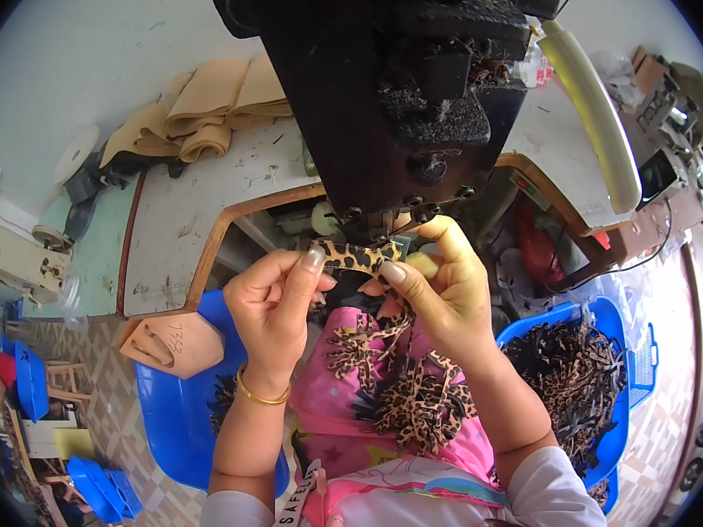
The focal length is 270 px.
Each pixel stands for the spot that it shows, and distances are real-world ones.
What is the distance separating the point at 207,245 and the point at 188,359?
0.487 meters

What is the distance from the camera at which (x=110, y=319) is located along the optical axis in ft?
1.207

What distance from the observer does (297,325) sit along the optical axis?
179 mm

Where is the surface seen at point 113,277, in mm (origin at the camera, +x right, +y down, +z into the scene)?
(-468, 29, 381)

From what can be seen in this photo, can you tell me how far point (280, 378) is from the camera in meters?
0.203

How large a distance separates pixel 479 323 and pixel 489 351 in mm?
33

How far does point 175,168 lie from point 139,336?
1.562 feet

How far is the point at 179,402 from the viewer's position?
2.249ft

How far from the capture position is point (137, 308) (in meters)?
0.366

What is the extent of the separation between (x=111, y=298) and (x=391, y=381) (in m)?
0.566

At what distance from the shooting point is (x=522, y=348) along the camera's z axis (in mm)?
579

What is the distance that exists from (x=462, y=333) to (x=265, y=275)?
0.477ft

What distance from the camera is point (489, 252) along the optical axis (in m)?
0.952

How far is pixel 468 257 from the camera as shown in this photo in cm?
17.8

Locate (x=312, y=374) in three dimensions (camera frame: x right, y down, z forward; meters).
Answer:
(-0.076, 0.215, 0.491)

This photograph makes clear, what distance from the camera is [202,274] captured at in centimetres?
38.0

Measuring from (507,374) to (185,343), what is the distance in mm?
763

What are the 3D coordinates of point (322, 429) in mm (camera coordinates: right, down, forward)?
(-50, 291, 411)
